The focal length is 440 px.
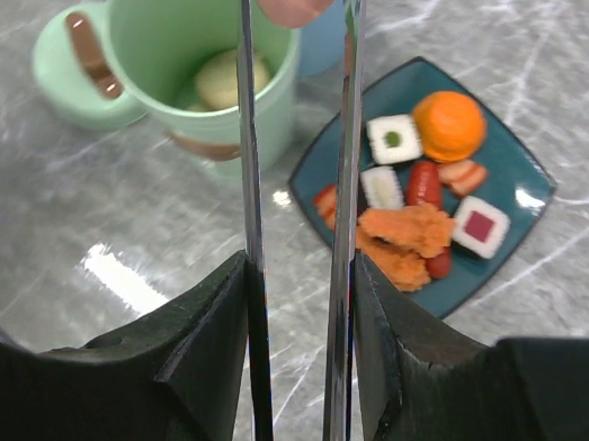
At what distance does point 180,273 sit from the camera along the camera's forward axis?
0.375 m

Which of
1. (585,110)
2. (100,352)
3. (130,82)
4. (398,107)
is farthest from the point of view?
(585,110)

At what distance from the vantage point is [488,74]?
402 mm

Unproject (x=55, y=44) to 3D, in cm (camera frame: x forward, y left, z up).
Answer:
(36.7, 19.6, 14.5)

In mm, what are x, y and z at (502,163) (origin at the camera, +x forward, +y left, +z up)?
(373, -180, 49)

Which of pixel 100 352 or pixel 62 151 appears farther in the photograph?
pixel 62 151

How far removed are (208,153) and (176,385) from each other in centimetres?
24.0

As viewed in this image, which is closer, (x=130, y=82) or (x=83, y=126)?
(x=130, y=82)

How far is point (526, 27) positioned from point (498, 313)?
0.274 metres

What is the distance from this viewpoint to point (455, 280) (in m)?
0.361

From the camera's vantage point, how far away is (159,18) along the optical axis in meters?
0.284

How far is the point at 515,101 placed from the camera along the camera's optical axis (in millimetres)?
400

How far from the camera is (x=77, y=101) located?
0.365 meters

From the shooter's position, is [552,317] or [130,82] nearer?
[130,82]

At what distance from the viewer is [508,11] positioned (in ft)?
1.346

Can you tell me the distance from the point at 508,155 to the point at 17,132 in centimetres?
42.3

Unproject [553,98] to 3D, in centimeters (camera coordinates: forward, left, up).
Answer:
(40.2, -24.5, 11.6)

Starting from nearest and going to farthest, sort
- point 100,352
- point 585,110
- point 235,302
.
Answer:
1. point 100,352
2. point 235,302
3. point 585,110

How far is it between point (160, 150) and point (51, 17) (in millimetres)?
158

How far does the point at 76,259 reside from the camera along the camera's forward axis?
37.5cm

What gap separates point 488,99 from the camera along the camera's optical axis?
40.0cm

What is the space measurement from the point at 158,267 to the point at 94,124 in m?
0.133

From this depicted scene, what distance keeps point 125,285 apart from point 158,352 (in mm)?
327
